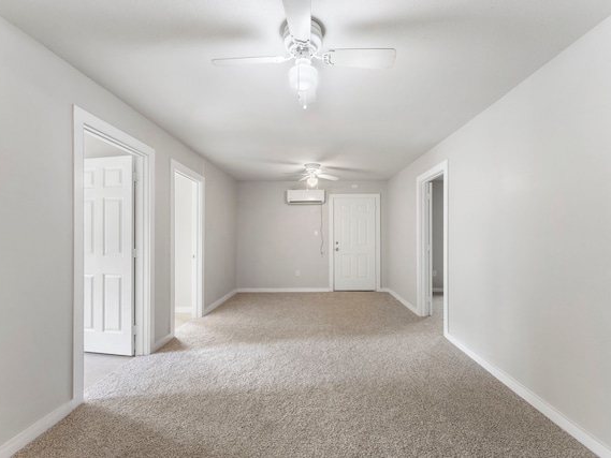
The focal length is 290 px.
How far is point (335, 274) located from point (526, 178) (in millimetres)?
4276

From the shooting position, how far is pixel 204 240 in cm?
436

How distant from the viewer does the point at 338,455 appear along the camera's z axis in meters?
1.57

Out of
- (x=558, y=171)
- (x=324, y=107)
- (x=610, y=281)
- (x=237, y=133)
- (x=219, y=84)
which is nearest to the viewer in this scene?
(x=610, y=281)

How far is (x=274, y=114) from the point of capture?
271 centimetres

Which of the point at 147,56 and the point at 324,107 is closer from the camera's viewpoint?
the point at 147,56

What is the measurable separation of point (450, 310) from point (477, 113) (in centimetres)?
212

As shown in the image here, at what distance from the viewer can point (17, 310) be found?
1653 mm

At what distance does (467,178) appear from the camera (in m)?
2.92

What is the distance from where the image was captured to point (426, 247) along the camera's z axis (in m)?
4.22

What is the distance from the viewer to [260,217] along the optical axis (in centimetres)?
605

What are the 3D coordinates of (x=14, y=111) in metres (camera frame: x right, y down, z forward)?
(-1.62, -0.66, 1.64)

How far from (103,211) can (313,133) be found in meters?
2.31

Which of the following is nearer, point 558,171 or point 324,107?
point 558,171

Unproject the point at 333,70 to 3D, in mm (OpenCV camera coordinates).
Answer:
(192, -1088, 1974)

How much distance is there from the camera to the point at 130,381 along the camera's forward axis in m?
2.41

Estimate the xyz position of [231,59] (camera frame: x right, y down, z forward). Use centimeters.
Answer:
(-37, -86, 147)

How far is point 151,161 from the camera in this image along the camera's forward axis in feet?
9.70

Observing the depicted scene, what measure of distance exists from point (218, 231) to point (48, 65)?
3.34 metres

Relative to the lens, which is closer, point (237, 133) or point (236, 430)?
point (236, 430)

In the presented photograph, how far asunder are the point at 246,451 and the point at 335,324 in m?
2.37

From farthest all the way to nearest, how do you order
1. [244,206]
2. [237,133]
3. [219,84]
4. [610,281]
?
[244,206]
[237,133]
[219,84]
[610,281]

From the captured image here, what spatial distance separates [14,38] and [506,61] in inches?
116
